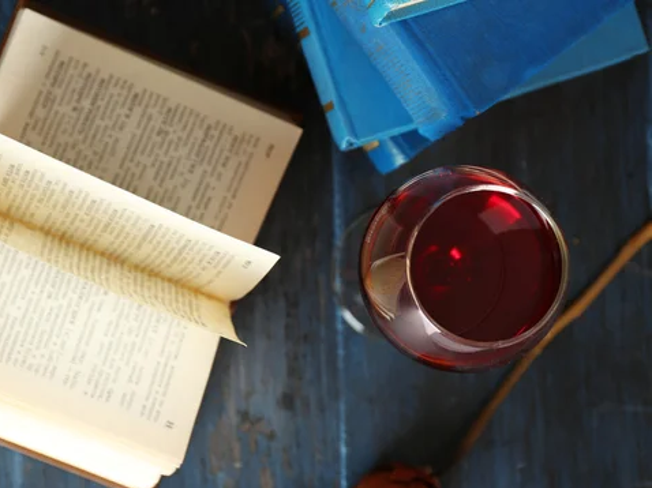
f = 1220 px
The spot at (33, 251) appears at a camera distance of 0.669 m.
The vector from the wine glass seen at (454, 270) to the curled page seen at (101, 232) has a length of 0.198 m.
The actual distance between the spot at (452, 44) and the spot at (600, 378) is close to 0.236 m.
